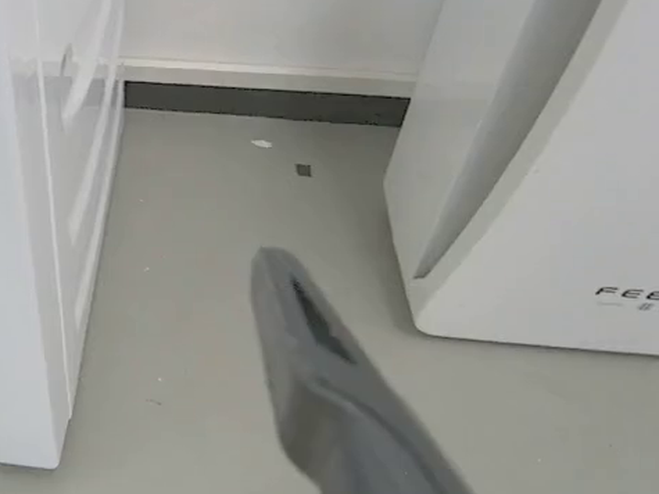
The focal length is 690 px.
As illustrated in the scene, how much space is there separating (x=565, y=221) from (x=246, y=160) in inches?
15.01

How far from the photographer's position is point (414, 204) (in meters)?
0.69

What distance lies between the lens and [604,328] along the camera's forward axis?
0.68 m

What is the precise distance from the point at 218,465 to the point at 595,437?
1.042 ft

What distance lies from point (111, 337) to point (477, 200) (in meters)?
0.33

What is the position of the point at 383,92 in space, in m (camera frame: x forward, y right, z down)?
(0.878, 0.061, -0.187)

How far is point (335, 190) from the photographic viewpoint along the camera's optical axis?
819 millimetres

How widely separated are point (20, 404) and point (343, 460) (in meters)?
0.39

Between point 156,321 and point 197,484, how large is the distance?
0.535 ft

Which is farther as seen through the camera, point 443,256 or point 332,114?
point 332,114

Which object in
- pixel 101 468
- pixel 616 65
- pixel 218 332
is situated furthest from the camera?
pixel 218 332

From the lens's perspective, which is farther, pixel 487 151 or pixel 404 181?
pixel 404 181

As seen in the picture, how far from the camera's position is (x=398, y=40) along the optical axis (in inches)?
33.02

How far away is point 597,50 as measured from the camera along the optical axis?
460 millimetres

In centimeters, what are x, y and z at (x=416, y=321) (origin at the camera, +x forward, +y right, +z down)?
(67.0, 7.3, 6.6)

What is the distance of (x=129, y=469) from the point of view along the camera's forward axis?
0.53 m

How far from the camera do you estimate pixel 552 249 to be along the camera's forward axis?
591mm

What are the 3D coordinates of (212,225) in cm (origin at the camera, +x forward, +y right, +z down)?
(74.4, -12.2, -2.4)

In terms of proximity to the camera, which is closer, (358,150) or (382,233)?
(382,233)

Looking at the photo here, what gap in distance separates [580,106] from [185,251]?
380mm

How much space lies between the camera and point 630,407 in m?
0.69

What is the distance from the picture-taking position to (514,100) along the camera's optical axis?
0.54 metres

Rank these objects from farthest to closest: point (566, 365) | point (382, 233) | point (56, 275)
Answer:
point (382, 233)
point (566, 365)
point (56, 275)
